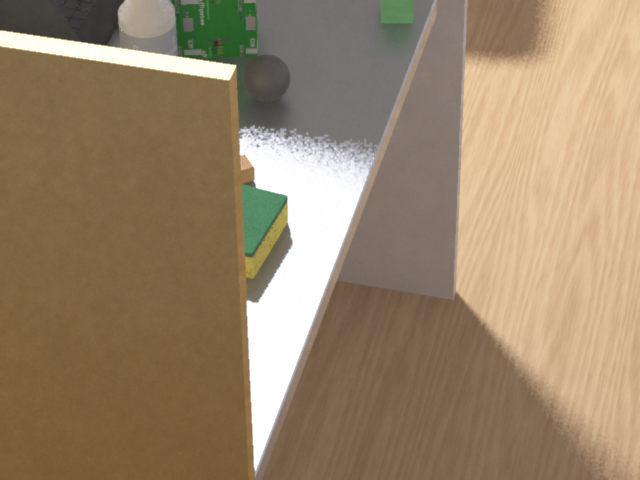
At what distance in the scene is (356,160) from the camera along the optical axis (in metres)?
2.524

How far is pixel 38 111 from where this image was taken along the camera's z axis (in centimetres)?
184.1

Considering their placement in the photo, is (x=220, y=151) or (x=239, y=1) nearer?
(x=220, y=151)

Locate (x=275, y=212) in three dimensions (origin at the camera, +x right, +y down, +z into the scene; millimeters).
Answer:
(-49, -30, 2398)

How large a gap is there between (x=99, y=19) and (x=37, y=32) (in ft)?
0.513

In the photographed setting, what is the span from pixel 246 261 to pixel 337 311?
3.077ft

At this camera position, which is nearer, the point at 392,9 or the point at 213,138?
the point at 213,138

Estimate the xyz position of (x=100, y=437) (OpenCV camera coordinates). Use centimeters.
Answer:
(-21.2, 19.0, 209.7)

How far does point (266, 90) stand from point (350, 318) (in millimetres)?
765

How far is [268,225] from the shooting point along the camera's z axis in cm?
238.1

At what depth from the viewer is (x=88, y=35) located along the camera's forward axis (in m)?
2.695

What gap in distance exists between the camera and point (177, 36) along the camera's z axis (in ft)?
8.709

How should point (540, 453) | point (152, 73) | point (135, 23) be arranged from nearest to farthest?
point (152, 73) < point (135, 23) < point (540, 453)

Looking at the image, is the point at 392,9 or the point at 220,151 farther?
the point at 392,9

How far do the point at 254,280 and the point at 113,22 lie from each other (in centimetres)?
50.3

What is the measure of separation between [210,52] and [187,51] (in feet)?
0.093

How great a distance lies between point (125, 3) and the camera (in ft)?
8.442

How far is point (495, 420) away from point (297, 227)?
777mm

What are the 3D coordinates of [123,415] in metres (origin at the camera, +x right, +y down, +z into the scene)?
(-0.187, 0.167, 2.067)

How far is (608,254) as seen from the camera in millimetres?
3373

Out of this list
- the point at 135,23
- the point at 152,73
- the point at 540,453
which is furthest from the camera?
the point at 540,453

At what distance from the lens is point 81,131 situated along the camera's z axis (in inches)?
72.59

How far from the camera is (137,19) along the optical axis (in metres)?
2.558
